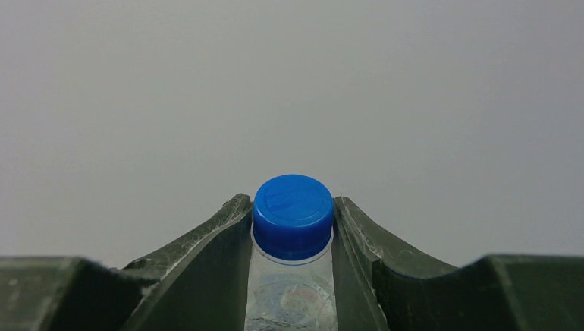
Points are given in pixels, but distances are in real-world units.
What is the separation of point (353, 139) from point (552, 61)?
0.636 ft

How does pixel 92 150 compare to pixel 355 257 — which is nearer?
pixel 355 257

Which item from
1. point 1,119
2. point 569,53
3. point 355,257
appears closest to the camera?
point 355,257

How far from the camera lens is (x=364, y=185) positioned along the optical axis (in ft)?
1.042

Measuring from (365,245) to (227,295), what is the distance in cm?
4.0

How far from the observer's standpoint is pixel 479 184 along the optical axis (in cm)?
31.3

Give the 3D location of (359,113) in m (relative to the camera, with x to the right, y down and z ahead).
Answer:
(0.064, -0.049, 0.307)

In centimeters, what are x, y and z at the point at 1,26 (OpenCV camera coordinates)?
(-27.3, -13.1, 31.0)

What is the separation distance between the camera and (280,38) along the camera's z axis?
0.999ft

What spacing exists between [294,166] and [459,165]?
15.8cm

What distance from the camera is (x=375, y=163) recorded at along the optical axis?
0.313 meters

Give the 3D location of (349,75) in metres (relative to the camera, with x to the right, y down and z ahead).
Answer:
(0.053, -0.084, 0.305)

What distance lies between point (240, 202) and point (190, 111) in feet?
0.695

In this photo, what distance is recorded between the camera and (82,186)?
1.072 feet

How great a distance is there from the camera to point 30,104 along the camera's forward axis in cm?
32.0

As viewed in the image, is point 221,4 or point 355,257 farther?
point 221,4

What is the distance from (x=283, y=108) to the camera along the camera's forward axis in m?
0.312

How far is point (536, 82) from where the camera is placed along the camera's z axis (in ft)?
0.968

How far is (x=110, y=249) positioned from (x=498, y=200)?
0.390m

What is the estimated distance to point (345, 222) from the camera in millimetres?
108

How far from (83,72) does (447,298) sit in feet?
1.200

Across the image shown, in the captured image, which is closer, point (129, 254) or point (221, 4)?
point (221, 4)

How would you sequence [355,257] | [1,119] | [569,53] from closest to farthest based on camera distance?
[355,257]
[569,53]
[1,119]
